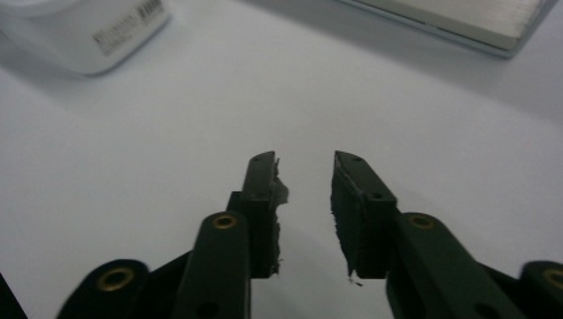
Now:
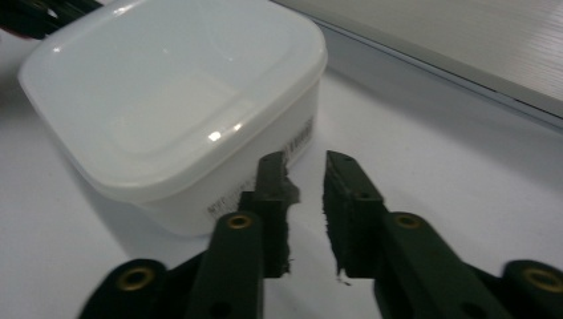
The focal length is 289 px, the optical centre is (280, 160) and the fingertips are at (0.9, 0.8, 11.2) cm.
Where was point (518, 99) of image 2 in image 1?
[441, 27]
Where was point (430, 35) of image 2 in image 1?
out of view
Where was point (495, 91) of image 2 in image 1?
[424, 23]
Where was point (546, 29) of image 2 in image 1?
out of view
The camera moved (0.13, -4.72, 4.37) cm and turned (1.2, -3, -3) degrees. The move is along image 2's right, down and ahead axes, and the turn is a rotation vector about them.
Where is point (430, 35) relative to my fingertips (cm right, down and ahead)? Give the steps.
Match in image 1: out of view, so can't triangulate
Depth by eye ≈ 19.4 cm
Right of the camera ≈ 10.2 cm
Down from the camera ≈ -8.5 cm
Offset = (right, down, depth) - fingertips = (10.2, -8.5, 19.4) - (0.9, 0.8, 11.2) = (9.3, -9.3, 8.2) cm
Would the fingertips close on that exact spot? no
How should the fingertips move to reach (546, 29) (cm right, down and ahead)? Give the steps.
Match in image 1: out of view, so can't triangulate
Depth by eye ≈ 18.5 cm
Right of the camera = (x - centre x) × depth / focal length = (546 - 280) × 18.5 / 289 = 17.0 cm
Down from the camera = (y - centre y) × depth / focal length = (29 - 160) × 18.5 / 289 = -8.4 cm
Offset = (right, down, depth) - fingertips = (17.0, -8.4, 18.5) - (0.9, 0.8, 11.2) = (16.1, -9.2, 7.3) cm
Would the fingertips close on that exact spot? no
